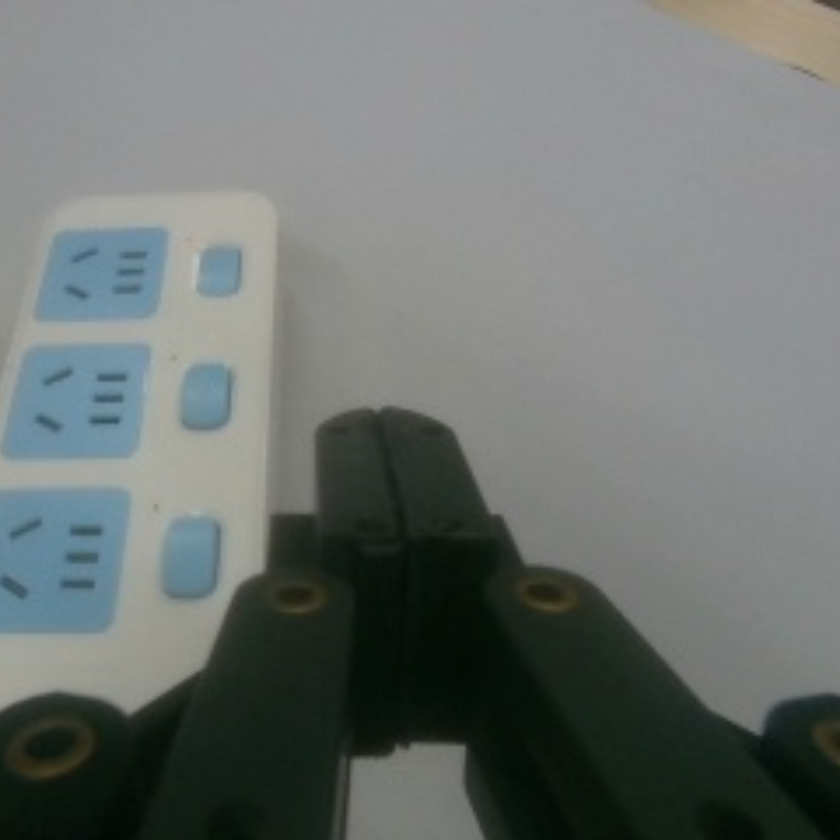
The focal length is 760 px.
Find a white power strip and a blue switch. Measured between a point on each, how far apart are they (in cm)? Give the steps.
White power strip: pixel (117, 516), depth ≈ 17.2 cm
Blue switch: pixel (190, 551), depth ≈ 16.3 cm
Gap in the image plane ≈ 1.9 cm
Depth gap = 17.2 - 16.3 = 0.9 cm
Distance = √(gap in the image plane² + depth gap²) = √(1.9² + 0.9²) = 2.1 cm
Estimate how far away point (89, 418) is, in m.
0.187
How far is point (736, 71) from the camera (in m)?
0.319
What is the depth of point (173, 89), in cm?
30.1
